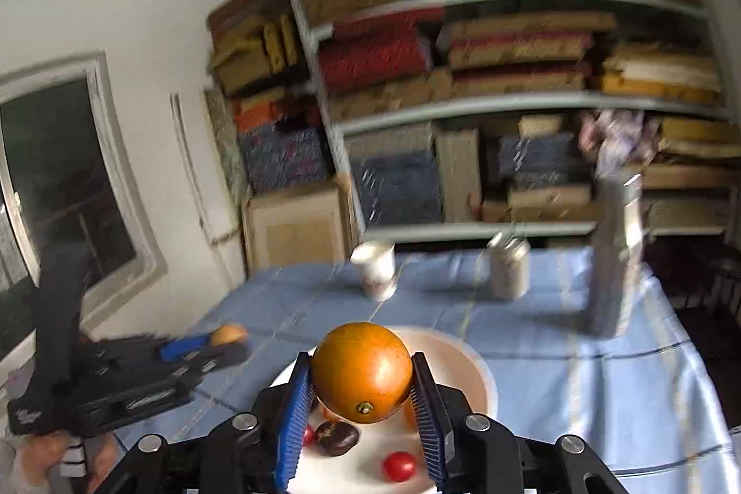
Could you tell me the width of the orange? Approx. 3.5 centimetres
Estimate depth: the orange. Approx. 10.5 centimetres
